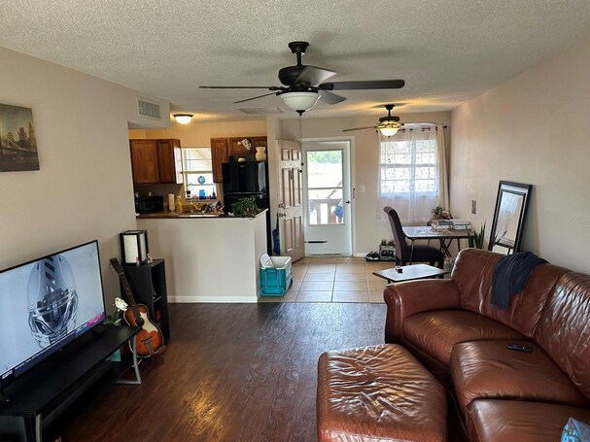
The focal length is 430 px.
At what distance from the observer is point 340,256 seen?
24.0 feet

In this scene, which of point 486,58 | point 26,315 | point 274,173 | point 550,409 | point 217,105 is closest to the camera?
point 550,409

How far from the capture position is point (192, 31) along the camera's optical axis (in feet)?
7.90

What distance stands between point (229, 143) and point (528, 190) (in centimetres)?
475

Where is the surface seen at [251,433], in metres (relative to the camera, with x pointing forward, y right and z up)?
(2.58, -0.26, -1.27)

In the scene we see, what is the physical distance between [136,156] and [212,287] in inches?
127

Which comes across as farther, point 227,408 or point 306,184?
point 306,184

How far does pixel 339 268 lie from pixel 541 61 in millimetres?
3901

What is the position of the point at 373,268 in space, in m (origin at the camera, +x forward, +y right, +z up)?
(6.43, 1.17, -0.71)

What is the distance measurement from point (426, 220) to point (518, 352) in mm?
4532

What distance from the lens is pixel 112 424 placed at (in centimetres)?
273

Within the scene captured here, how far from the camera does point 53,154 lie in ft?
9.85

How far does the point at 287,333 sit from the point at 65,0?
3.12 meters

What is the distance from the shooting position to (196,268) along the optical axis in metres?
5.06

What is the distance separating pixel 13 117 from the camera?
2621mm

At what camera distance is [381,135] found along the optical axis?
22.3ft

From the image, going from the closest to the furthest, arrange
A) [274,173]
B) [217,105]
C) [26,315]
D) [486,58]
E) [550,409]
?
[550,409] < [26,315] < [486,58] < [217,105] < [274,173]

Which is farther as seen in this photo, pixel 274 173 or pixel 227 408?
pixel 274 173

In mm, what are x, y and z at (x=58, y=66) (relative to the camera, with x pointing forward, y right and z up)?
(3065, -1675, 1096)

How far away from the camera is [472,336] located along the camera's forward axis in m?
2.81

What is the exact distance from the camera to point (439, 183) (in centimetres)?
677

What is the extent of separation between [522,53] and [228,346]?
332cm
